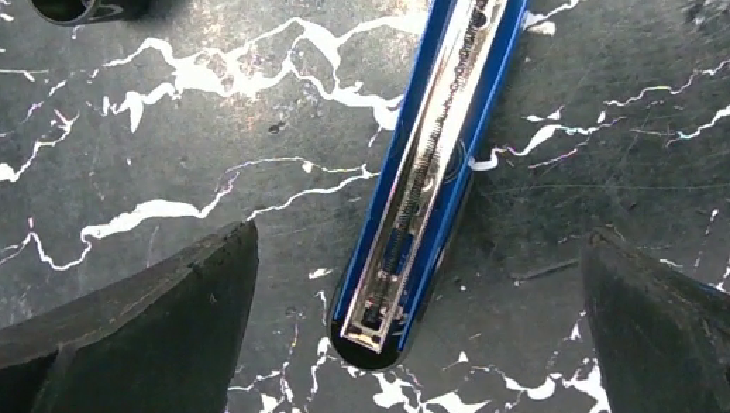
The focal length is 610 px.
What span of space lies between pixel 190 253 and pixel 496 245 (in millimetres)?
105

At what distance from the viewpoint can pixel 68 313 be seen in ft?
0.313

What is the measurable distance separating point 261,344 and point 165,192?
0.209 feet

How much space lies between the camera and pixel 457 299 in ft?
0.668

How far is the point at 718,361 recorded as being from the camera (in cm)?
7.7

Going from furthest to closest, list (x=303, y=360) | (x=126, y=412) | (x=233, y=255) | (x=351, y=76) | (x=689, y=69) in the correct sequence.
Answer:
1. (x=303, y=360)
2. (x=351, y=76)
3. (x=689, y=69)
4. (x=233, y=255)
5. (x=126, y=412)

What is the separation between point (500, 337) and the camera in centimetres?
20.3

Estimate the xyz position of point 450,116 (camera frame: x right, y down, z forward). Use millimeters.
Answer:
(25, -27, 178)

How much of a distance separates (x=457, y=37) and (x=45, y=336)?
0.426 ft

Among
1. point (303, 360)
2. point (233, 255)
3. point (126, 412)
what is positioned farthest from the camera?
point (303, 360)

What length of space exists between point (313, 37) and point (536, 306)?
113 millimetres

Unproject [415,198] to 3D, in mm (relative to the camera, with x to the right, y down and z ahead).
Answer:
(16, -3, 185)

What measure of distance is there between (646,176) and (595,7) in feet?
0.175

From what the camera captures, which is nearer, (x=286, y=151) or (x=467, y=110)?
(x=467, y=110)

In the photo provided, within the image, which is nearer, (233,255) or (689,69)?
(233,255)

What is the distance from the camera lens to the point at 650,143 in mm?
175

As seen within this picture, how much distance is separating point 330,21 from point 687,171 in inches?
4.69

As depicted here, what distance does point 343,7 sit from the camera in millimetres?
189

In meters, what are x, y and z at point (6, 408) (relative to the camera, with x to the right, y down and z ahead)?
(-0.036, 0.020, 0.066)

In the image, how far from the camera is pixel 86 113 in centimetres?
22.1

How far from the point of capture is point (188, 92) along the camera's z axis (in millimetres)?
209

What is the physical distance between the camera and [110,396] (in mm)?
86

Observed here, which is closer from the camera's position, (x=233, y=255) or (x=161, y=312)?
(x=161, y=312)
